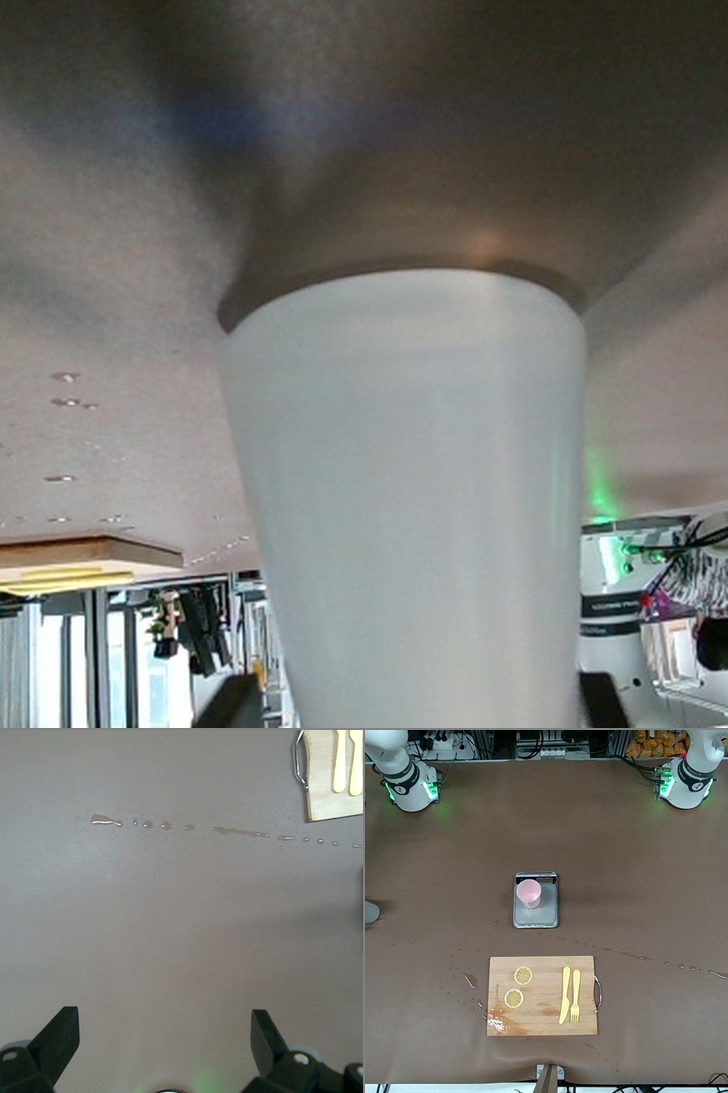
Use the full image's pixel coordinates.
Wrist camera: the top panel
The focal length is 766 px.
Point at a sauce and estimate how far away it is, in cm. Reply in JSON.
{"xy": [419, 596], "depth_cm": 11.7}
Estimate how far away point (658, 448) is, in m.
0.378
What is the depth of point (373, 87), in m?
0.075
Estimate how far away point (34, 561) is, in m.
0.522
